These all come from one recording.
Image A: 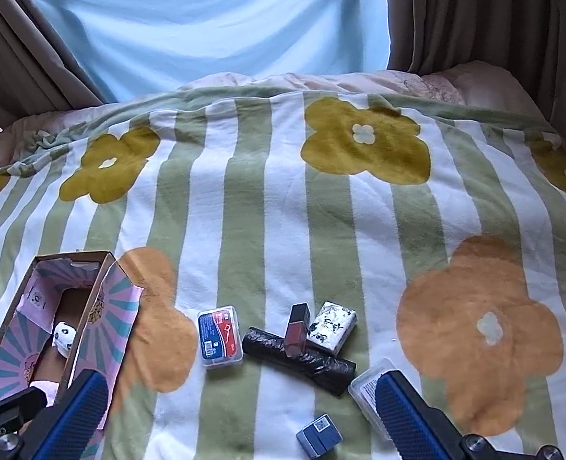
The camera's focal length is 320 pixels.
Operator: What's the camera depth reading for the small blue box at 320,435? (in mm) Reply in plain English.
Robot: I'd say 292 millimetres.
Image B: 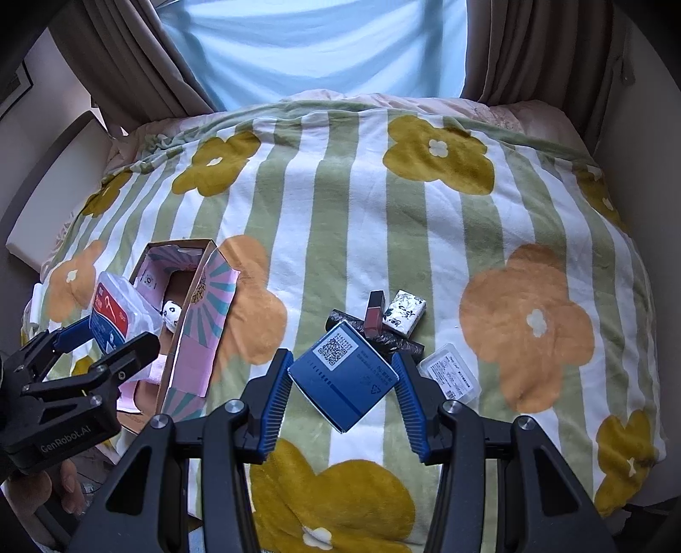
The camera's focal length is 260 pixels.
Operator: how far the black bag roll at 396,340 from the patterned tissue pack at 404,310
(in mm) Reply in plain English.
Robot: Somewhere around 47 millimetres.
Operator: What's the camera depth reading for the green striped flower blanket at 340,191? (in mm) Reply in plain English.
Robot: Maybe 469 millimetres.
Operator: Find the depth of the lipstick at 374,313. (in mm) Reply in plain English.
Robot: Its depth is about 363 millimetres.
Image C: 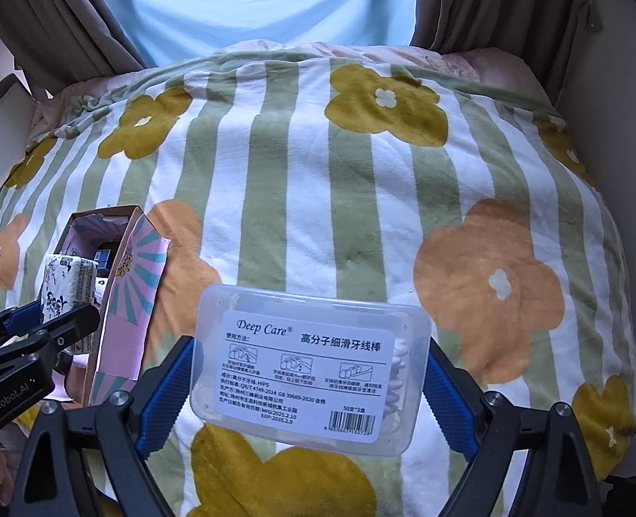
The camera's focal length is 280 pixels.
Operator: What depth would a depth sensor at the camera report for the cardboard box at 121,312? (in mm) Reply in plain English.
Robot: The camera is 290 millimetres from the cardboard box at 121,312.
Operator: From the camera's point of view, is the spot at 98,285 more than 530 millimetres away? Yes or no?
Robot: no
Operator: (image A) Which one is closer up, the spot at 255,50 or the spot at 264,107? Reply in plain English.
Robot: The spot at 264,107, by the look of it.
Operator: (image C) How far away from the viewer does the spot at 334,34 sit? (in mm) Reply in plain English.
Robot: The spot at 334,34 sits about 752 millimetres away.
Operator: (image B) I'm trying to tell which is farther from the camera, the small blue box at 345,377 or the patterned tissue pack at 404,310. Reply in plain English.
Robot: The farther one is the patterned tissue pack.
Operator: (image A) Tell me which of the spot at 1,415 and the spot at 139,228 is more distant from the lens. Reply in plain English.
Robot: The spot at 139,228 is further.
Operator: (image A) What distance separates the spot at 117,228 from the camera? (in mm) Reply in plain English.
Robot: Close to 540 millimetres.
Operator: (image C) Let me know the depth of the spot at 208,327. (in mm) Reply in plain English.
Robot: The depth is 100 millimetres.
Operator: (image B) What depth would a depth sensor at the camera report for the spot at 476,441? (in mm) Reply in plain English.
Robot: Approximately 58 millimetres.
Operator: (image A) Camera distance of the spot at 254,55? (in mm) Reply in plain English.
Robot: The camera is 979 millimetres from the spot at 254,55.
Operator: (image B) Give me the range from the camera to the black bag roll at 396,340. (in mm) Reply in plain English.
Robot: It's about 356 millimetres away.
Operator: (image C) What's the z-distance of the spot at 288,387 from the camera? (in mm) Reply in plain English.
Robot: Around 89 millimetres.
